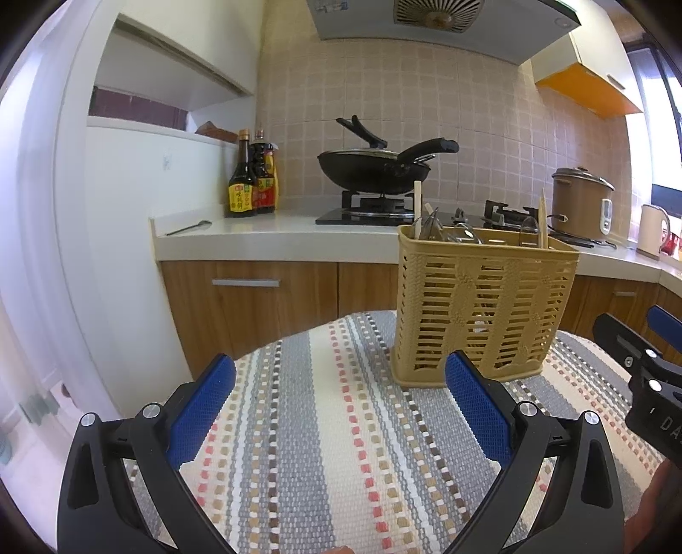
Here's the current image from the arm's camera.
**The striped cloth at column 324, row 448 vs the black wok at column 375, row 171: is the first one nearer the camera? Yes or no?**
yes

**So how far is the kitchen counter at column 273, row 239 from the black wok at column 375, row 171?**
About 11.8 inches.

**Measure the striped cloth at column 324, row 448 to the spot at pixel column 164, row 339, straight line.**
Around 19.9 inches, point to point.

